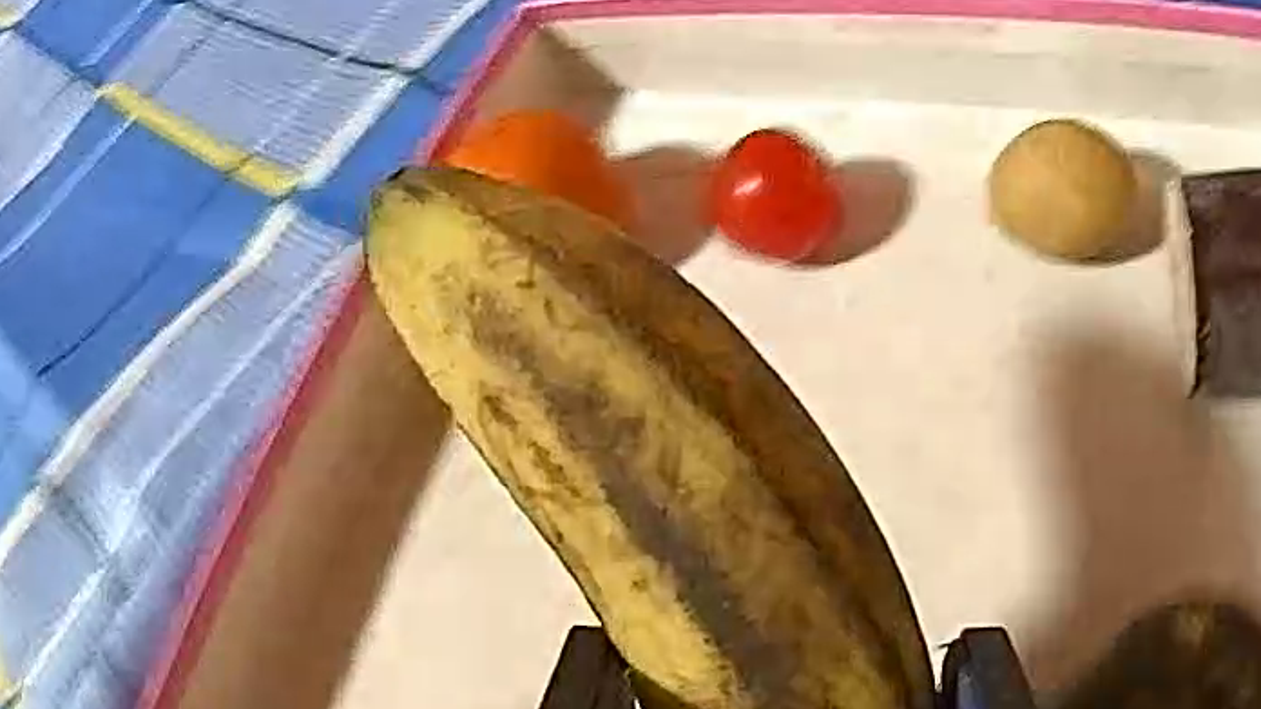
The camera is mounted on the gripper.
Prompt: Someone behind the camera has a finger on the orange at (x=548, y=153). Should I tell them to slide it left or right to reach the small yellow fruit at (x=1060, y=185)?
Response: right

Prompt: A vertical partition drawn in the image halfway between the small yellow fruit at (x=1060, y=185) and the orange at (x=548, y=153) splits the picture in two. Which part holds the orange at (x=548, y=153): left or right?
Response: left

